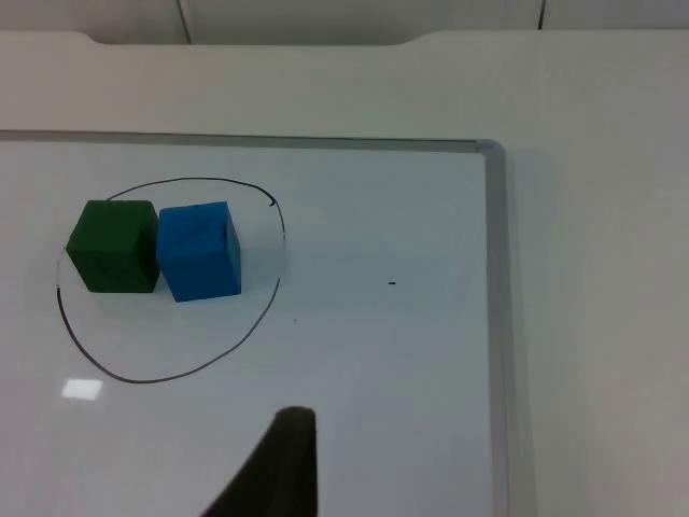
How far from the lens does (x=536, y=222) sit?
0.52 m

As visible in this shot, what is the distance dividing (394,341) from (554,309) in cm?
11.6

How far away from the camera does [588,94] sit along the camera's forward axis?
62.0 centimetres

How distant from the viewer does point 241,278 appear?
496mm

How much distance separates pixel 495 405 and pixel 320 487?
120 millimetres

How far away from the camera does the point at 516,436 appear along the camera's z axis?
400 mm

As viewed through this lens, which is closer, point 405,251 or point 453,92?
point 405,251

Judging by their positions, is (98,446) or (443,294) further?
(443,294)

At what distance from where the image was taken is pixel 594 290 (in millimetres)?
470

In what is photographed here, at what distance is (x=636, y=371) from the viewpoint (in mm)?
425

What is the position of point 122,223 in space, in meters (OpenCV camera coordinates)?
(-0.158, -0.038, 0.472)

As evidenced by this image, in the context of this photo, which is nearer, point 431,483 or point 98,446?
point 431,483

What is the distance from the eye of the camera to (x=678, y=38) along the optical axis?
2.196 feet

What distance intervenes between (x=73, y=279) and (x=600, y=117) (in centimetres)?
47.0

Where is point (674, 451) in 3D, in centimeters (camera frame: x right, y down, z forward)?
(19.4, 10.2, 38.8)

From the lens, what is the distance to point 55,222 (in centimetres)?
55.4

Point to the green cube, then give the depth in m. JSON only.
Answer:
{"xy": [113, 247], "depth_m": 0.458}

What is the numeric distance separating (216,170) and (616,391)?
36.9 cm
